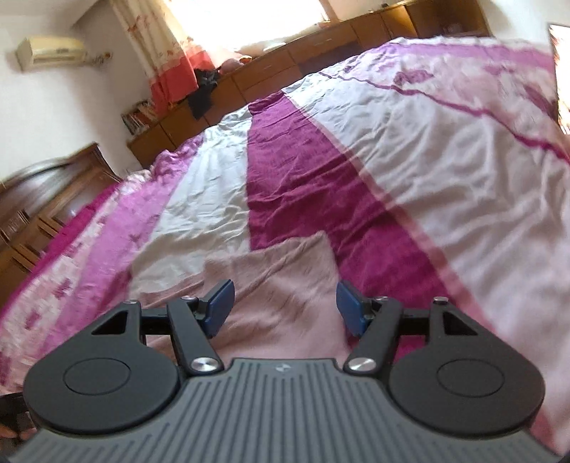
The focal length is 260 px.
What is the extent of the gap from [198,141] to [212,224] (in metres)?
0.947

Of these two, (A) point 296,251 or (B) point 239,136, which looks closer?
(A) point 296,251

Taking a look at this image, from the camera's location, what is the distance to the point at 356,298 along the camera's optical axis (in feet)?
0.340

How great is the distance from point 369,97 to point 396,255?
480 millimetres

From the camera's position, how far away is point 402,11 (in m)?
1.477

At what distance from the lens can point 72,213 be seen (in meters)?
1.200

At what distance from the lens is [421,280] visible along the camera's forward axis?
0.619ft

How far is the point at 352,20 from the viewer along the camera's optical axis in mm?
1780

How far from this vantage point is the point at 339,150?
17.04 inches

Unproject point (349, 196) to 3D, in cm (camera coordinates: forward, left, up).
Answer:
(33.6, -8.4, 3.4)

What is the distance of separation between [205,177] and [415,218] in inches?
23.88

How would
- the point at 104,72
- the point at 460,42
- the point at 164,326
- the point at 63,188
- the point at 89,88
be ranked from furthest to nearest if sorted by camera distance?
the point at 104,72 > the point at 89,88 > the point at 63,188 > the point at 460,42 > the point at 164,326

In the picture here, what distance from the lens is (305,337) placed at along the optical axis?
0.671ft

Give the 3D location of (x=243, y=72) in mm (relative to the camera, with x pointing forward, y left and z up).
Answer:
(2015, 345, 1290)

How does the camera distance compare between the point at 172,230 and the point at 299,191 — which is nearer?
the point at 299,191

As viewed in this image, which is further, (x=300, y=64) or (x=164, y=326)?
(x=300, y=64)

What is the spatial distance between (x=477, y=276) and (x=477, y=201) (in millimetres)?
90

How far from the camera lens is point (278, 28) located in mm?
2113

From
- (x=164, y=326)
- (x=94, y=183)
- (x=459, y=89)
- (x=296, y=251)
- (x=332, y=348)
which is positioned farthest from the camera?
(x=94, y=183)

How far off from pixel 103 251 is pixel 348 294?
2.673ft

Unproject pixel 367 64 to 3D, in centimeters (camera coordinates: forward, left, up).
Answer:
(87.9, -33.0, 62.4)

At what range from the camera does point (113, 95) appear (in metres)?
2.188

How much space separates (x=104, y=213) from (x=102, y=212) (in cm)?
4.1
